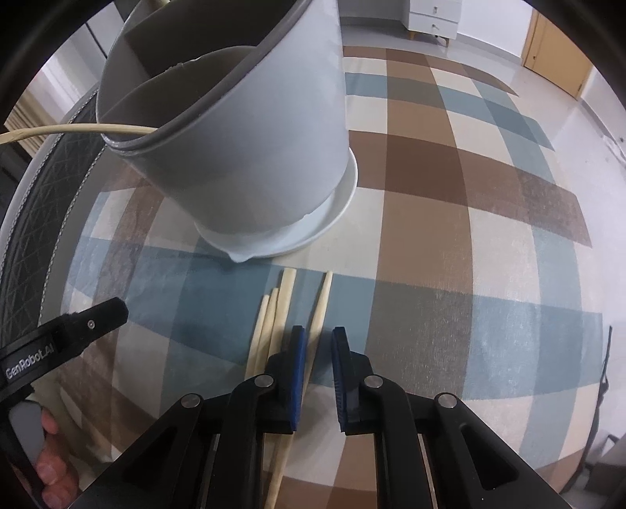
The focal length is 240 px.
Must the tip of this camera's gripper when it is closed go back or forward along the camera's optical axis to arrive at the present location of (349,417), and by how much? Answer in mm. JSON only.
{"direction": "back", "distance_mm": 69}

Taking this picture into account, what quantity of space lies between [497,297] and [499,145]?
15.8 cm

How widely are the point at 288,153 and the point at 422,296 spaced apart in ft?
0.341

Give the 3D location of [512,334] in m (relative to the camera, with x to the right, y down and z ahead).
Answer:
(0.124, 0.040, 0.113)

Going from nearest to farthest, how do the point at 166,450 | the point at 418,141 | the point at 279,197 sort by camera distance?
the point at 166,450 → the point at 279,197 → the point at 418,141

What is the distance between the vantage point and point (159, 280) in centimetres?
15.4

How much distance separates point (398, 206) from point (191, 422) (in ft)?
0.518

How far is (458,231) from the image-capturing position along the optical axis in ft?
0.457

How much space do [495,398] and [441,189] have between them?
5.77 inches

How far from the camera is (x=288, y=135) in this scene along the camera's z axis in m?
0.069

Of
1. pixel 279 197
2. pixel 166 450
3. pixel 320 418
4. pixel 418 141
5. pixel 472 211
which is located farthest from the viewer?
pixel 418 141

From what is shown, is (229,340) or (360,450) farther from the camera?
(229,340)

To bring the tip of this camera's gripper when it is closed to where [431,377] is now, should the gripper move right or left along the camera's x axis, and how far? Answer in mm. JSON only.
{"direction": "right", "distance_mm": 61}

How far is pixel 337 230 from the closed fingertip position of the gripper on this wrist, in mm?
66

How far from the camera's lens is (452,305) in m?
0.126

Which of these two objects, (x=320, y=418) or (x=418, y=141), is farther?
(x=418, y=141)

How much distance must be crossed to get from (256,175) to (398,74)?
27.2 cm

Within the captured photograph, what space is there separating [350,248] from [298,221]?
0.118ft

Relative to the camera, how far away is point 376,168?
0.531 feet

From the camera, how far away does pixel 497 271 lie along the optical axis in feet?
0.419

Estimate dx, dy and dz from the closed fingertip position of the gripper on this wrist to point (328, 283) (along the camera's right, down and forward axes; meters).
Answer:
(0.004, -0.030, 0.009)

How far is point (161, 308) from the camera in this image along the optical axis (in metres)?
0.146

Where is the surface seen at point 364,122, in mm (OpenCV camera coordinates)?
(39, -131, 180)

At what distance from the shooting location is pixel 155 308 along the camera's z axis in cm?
14.7

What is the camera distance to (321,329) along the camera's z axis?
130mm

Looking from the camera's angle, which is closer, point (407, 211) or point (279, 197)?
point (279, 197)

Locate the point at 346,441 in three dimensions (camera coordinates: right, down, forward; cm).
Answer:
(1.5, 9.4, 10.9)
